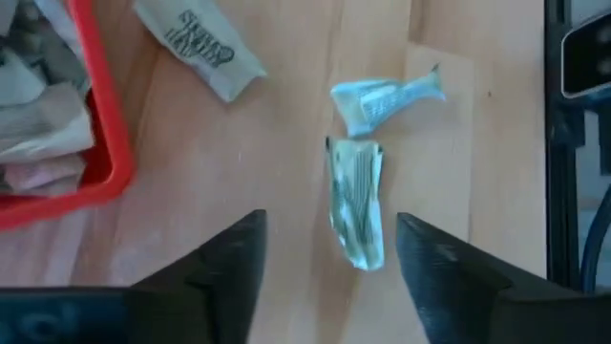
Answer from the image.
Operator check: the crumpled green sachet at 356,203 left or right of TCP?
right

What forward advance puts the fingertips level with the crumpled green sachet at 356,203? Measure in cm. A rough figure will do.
4 centimetres

